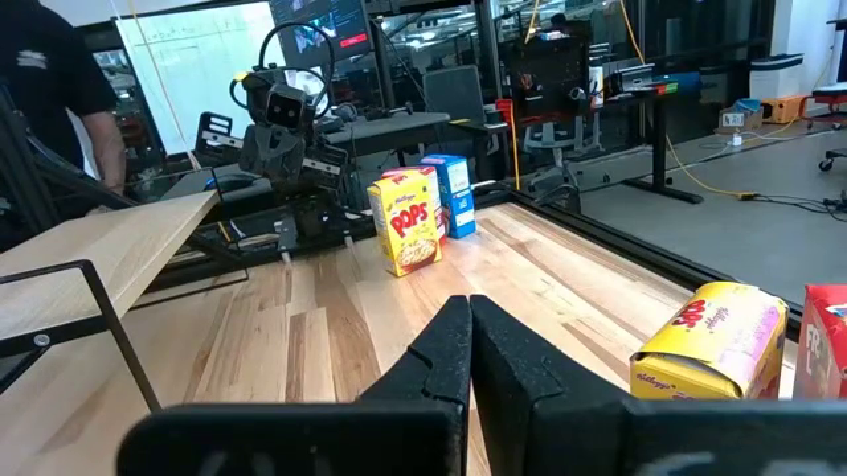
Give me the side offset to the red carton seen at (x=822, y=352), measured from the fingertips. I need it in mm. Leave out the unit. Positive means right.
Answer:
162
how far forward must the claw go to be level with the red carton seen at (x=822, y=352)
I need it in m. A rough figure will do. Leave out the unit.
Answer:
0.06
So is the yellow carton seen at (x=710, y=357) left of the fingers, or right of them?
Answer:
right
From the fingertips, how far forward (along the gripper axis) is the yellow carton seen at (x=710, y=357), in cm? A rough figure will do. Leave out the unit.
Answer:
4
